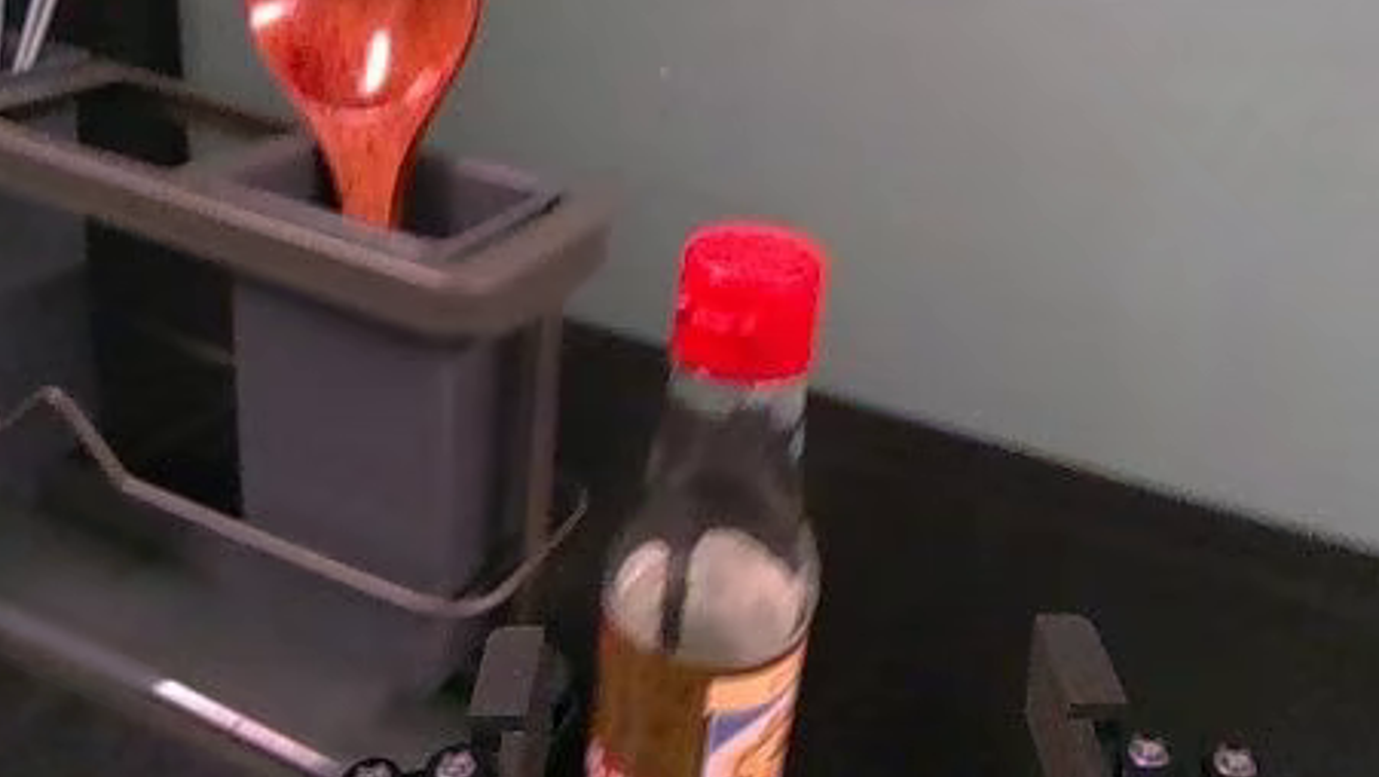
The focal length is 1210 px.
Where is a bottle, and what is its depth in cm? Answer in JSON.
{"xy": [701, 643], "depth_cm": 25.0}
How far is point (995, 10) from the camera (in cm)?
74.7
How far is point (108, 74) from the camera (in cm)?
32.4
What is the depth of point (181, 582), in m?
0.368
